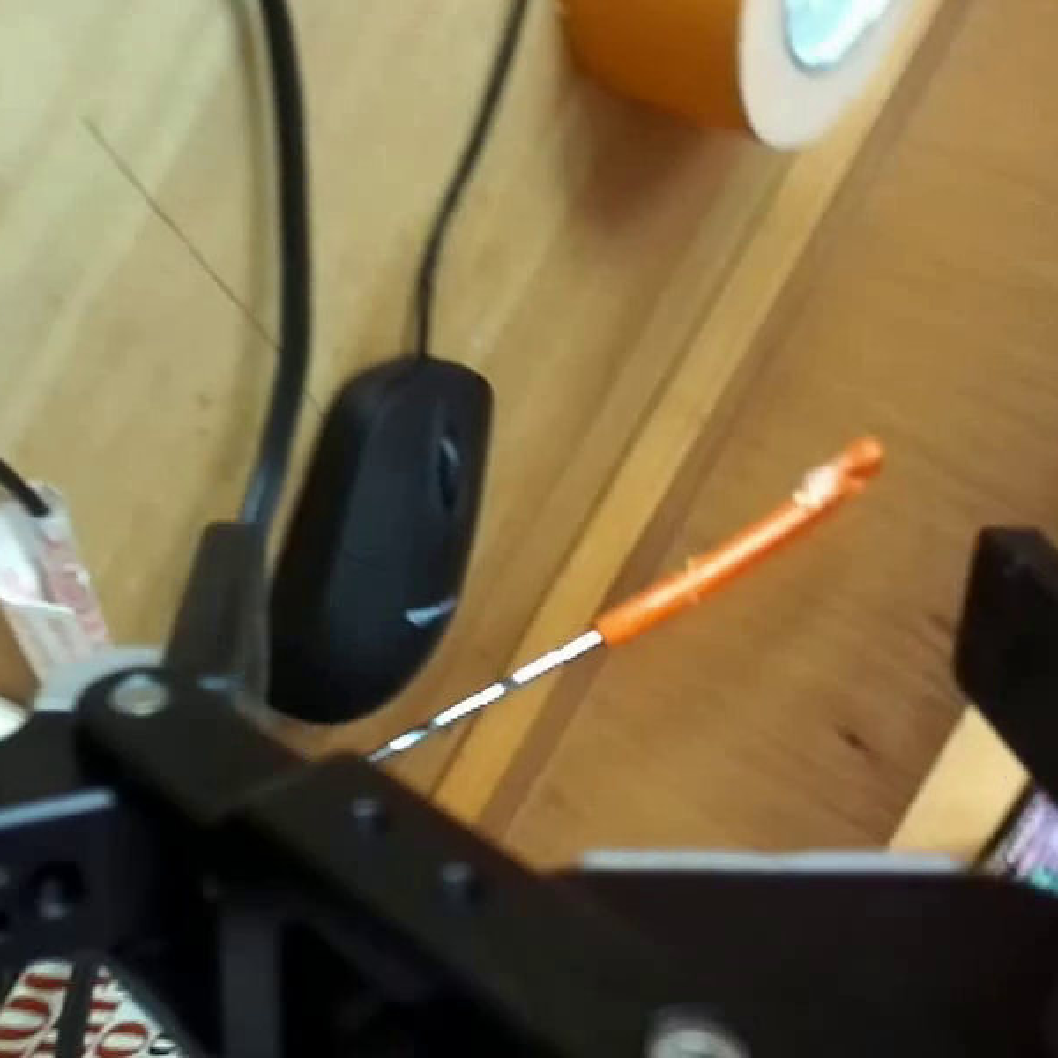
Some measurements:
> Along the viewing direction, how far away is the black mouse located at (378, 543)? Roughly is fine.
The camera is separated from the black mouse located at (378, 543) by 31 cm.
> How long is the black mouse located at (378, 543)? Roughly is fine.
Lengthwise, the black mouse located at (378, 543) comes in at around 10 cm.
